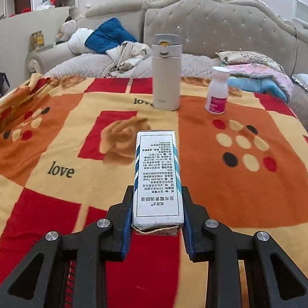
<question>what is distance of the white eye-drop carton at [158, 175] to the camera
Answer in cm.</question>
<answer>10.6 centimeters</answer>
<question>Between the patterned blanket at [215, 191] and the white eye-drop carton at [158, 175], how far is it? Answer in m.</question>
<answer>0.156 meters</answer>
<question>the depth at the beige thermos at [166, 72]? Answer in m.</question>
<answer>0.328 meters</answer>
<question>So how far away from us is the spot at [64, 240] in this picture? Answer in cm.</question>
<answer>6.9 centimeters</answer>
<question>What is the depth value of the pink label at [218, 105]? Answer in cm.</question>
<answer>36.3 centimeters</answer>
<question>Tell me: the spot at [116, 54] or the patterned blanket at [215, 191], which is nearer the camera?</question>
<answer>The patterned blanket at [215, 191]</answer>
